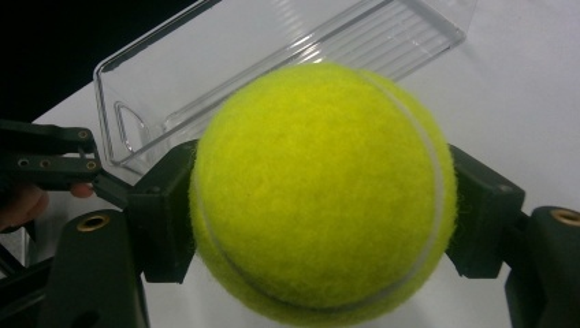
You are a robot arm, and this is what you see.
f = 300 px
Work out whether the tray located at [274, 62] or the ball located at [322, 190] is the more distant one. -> the tray
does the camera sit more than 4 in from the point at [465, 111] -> yes
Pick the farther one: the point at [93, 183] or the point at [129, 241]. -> the point at [93, 183]
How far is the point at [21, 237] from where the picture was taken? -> approx. 10.2 in
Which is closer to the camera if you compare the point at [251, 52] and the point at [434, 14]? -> the point at [434, 14]
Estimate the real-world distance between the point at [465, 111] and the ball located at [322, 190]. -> approx. 7.2 in
